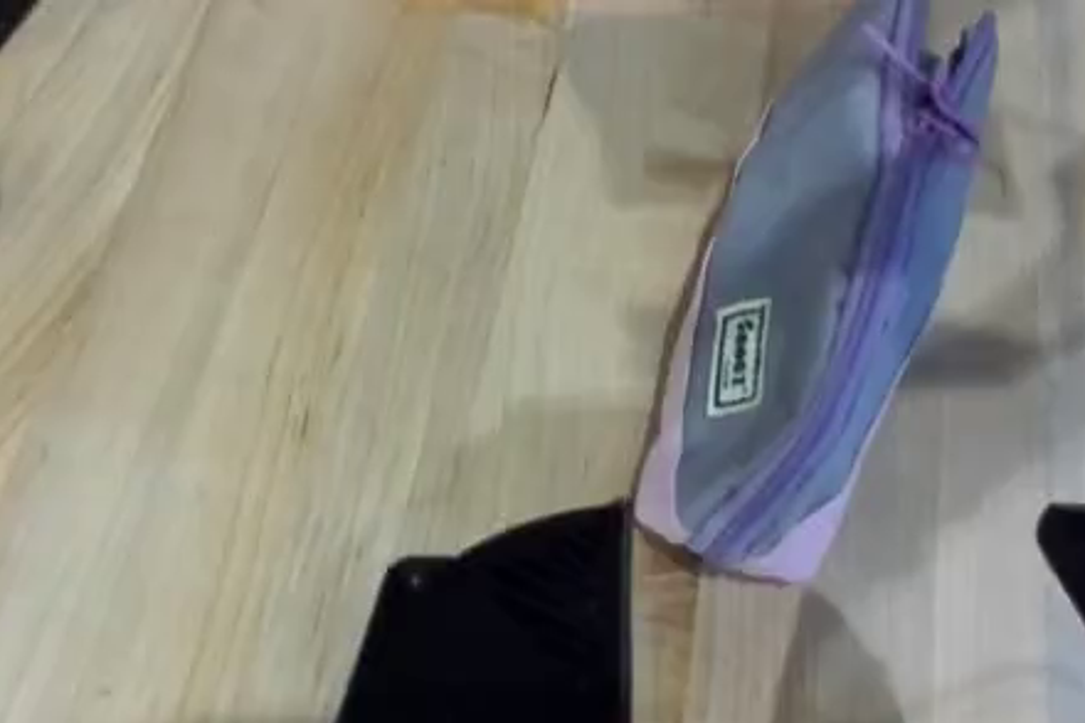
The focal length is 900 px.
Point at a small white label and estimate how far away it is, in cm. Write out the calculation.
Pixel: (738, 319)
Endpoints: (734, 413), (744, 302)
Size in pixels = sqrt((744 - 734)^2 + (413 - 302)^2) = 111 px
True size ≈ 3.9 cm
Depth = focal length * true size / size in pixels = 900 * 3.9 / 111 = 31.6 cm
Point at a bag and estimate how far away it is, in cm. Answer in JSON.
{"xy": [837, 225], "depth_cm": 27.8}
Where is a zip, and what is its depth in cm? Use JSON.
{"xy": [777, 477], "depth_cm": 27.2}
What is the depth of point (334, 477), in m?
0.31
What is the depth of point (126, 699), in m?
0.27
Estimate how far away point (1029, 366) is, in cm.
38.4
